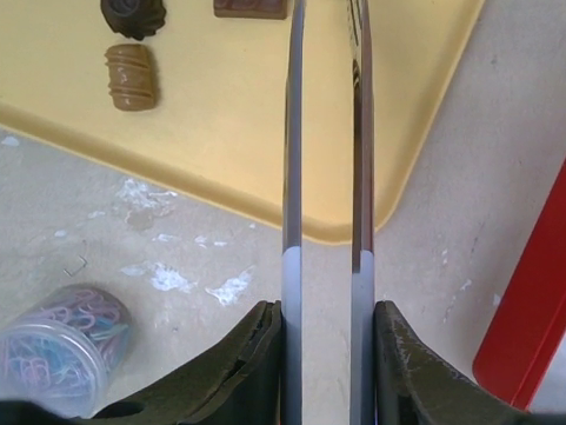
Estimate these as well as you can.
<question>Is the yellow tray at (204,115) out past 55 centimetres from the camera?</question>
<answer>No</answer>
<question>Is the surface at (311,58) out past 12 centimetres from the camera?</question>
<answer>Yes</answer>
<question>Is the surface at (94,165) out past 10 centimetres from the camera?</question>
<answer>Yes</answer>
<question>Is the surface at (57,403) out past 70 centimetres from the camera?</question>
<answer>No</answer>
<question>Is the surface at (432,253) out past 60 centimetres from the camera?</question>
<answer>No</answer>
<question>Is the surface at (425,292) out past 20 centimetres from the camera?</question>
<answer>Yes</answer>
